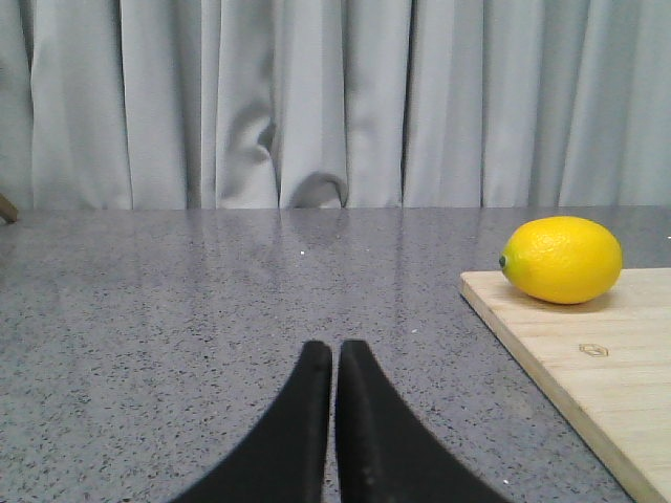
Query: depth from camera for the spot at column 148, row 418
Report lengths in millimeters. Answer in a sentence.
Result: The spot at column 148, row 418 is at a depth of 272 mm.
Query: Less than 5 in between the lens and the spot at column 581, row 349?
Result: no
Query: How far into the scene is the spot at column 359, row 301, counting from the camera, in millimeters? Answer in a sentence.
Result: From where the picture was taken, the spot at column 359, row 301 is about 421 mm away.
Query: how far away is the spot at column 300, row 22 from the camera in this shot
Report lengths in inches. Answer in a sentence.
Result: The depth of the spot at column 300, row 22 is 26.3 in.
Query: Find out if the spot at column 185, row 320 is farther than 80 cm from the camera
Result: no
